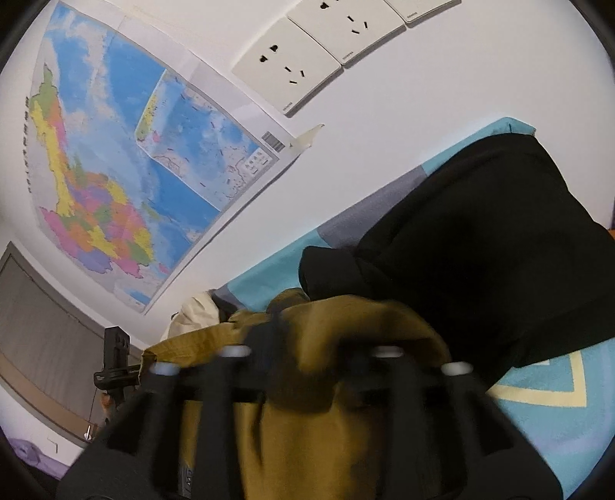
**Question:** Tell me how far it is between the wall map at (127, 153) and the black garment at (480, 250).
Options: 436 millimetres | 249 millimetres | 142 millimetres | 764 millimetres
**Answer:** 436 millimetres

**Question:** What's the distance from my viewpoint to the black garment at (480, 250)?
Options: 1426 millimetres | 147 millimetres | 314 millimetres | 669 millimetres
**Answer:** 147 millimetres

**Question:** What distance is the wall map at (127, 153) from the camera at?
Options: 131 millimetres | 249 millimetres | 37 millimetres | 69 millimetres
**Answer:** 249 millimetres

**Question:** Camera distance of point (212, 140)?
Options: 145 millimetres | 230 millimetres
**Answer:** 230 millimetres

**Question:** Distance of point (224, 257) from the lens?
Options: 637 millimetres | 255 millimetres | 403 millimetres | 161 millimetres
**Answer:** 403 millimetres

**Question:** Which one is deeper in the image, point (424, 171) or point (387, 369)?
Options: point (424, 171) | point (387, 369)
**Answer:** point (424, 171)

